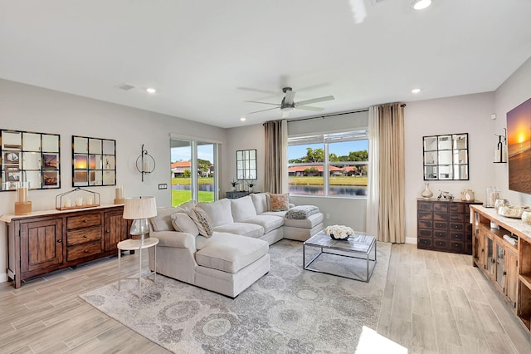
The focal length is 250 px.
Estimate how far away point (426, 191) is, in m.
4.750
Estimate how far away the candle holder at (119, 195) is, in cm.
456.2
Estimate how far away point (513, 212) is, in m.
2.801
